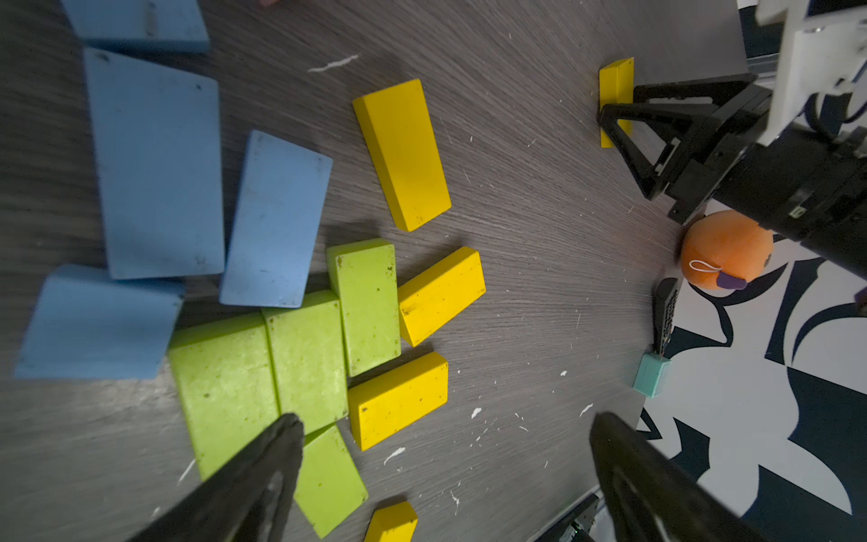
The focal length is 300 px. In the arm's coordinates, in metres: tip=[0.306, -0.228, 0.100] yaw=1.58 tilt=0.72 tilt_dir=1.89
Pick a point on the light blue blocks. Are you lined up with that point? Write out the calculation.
Light blue blocks: at (159, 164)
Spot straight below the gripper: (349, 341)
Offset right in the picture ≈ -0.054 m
Offset up in the picture ≈ 0.077 m
Picture right, in the arm's axes = (cos(yaw), sin(yaw)) = (cos(1.58), sin(1.58)) = (-0.009, 1.000)
Picture up, in the arm's axes = (-sin(yaw), cos(yaw)) = (-1.000, -0.009)
Move = offset right * picture right + offset up * picture up = -0.054 * (-0.009, 1.000) + 0.077 * (-1.000, -0.009) = (-0.077, -0.055) m
Goal = tip + move = (0.306, -0.228) + (-0.077, -0.055) = (0.229, -0.283) m
Distance to move = sqrt((-0.077)^2 + (-0.055)^2) = 0.095 m
Lined up (within 0.02 m)? 0.095 >= 0.02, so no
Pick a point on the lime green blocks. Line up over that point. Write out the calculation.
Lime green blocks: at (305, 356)
Spot straight below the gripper: (349, 341)
Offset right in the picture ≈ -0.020 m
Offset up in the picture ≈ 0.000 m
Picture right, in the arm's axes = (cos(yaw), sin(yaw)) = (cos(1.58), sin(1.58)) = (-0.009, 1.000)
Picture up, in the arm's axes = (-sin(yaw), cos(yaw)) = (-1.000, -0.009)
Move = offset right * picture right + offset up * picture up = -0.020 * (-0.009, 1.000) + 0.000 * (-1.000, -0.009) = (0.000, -0.020) m
Goal = tip + move = (0.306, -0.228) + (0.000, -0.020) = (0.306, -0.248) m
Distance to move = sqrt(0.000^2 + (-0.020)^2) = 0.02000 m
Lined up before moving (within 0.02 m)? 0.02000 >= 0.02, so no
